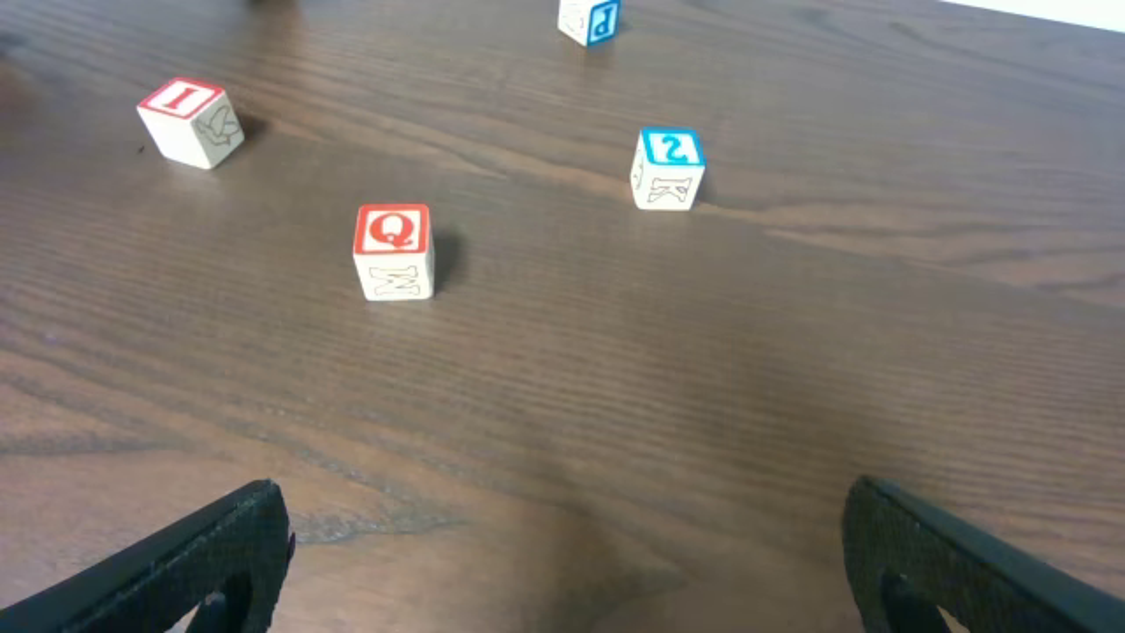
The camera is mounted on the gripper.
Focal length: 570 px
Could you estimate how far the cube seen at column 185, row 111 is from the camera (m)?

Approx. 0.277 m.

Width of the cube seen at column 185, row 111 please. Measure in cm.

Approx. 4.4 cm.

